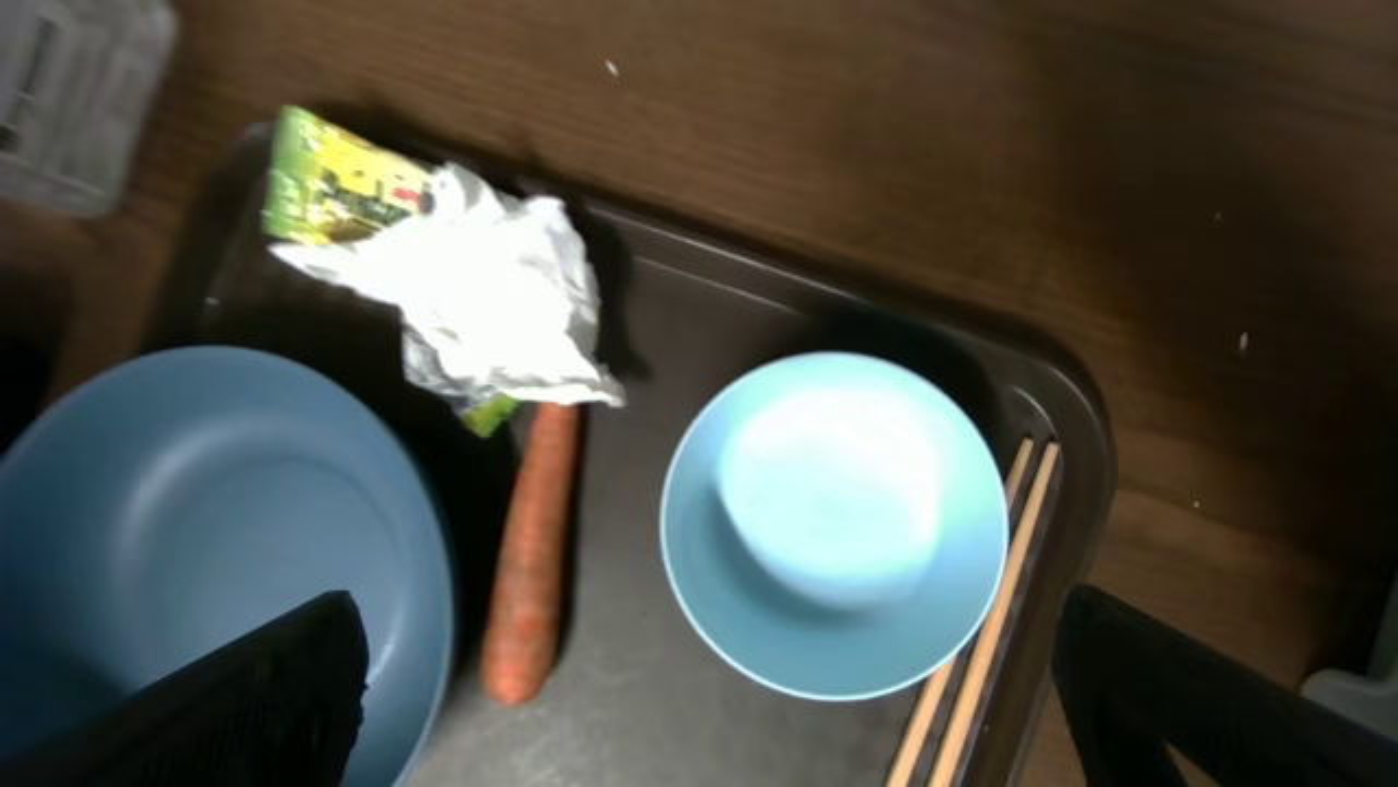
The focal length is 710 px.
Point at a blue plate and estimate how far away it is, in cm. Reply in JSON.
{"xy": [837, 527], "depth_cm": 28.3}
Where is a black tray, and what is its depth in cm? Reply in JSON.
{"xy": [647, 718], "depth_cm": 29.3}
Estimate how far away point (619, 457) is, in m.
0.30
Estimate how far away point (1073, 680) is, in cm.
9.1
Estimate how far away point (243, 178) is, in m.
0.32
